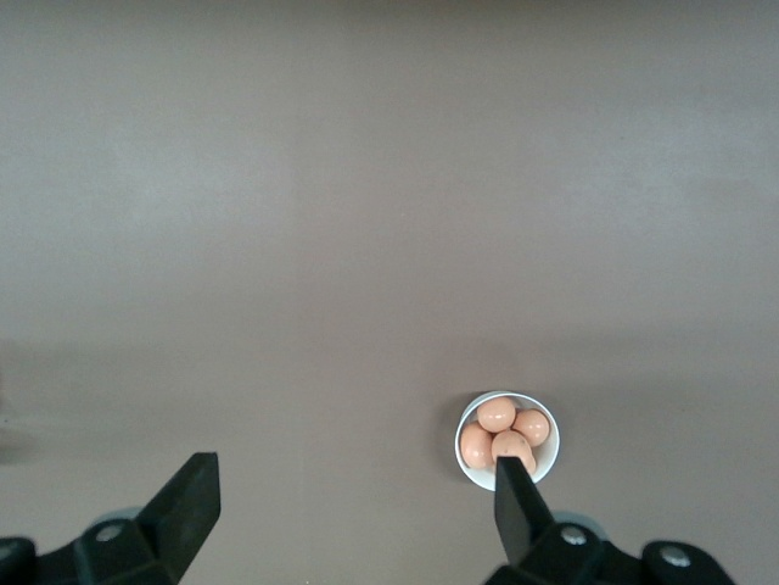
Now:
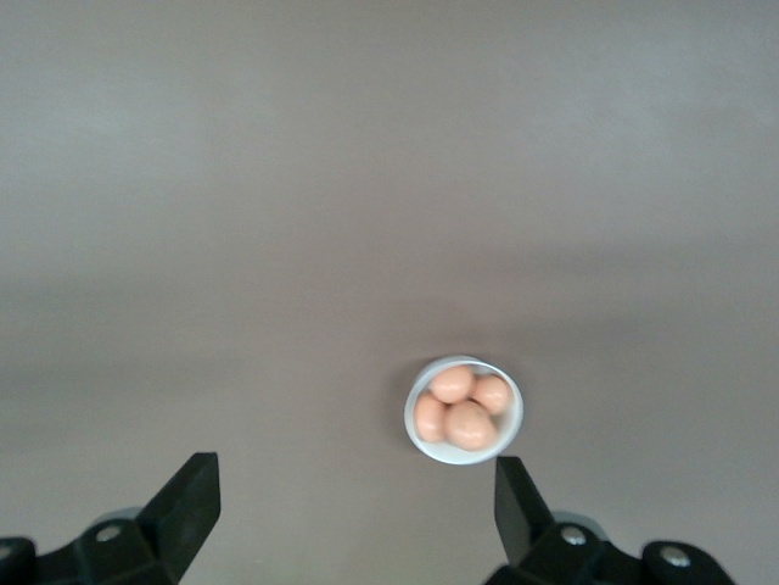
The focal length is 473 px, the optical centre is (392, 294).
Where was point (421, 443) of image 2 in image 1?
[466, 469]
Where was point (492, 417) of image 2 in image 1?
[532, 447]
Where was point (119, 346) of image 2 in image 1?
[205, 367]
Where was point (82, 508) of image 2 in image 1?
hidden
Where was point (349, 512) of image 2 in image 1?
[395, 538]
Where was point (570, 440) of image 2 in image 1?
[605, 478]
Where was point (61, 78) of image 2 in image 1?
[188, 145]
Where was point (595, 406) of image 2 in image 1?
[629, 446]
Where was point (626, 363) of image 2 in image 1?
[657, 406]
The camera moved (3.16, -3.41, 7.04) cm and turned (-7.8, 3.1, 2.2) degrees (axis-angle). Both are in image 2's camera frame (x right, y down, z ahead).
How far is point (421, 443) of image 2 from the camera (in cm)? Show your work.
In image 1: (466, 469)
Lens distortion: small
Corrected for the turn = (466, 469) rotated by (7.8, -3.1, -2.2) degrees = (443, 396)
Parallax in y = 396 - 443 = -47 px
Pixels from centre = 396 - 294 = 102 px
Depth = (focal length * move down - pixels from centre * move ahead) / parallax = (473 * (-3.41) - 102 * 7.04) / (-47) = (-1612.93 - 718.08) / (-47) = -2331.01 / (-47) = 49.6 cm
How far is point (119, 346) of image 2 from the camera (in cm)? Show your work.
In image 1: (205, 367)
Lens distortion: small
Corrected for the turn = (205, 367) rotated by (7.8, -3.1, -2.2) degrees = (179, 311)
Parallax in x = 179 - 119 = 60 px
Pixels from centre = 179 - 392 = -213 px
Depth = (focal length * move right - pixels from centre * move ahead) / parallax = (473 * 3.16 - (-213) * 7.04) / 60 = (1494.68 - (-1499.52)) / 60 = 2994.2 / 60 = 49.9 cm
